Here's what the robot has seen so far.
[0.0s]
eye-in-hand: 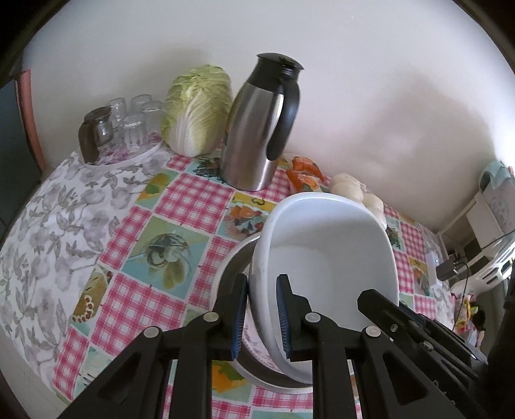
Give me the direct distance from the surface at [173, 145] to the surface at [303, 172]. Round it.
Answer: 30 centimetres
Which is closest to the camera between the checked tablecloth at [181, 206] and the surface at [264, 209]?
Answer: the checked tablecloth at [181, 206]
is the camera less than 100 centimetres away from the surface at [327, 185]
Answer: yes
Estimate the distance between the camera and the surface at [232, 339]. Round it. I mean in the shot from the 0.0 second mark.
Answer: 7 centimetres
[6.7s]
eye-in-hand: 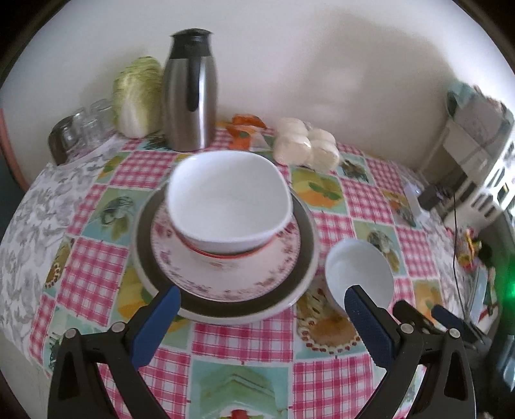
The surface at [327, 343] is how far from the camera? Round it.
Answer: 22 centimetres
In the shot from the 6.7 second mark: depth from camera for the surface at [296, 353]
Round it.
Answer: 21 centimetres
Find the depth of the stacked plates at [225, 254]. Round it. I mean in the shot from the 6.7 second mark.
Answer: 17 centimetres
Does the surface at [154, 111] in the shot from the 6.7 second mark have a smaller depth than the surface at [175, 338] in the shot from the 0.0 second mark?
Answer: no
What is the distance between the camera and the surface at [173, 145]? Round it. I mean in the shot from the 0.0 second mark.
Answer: 38 centimetres
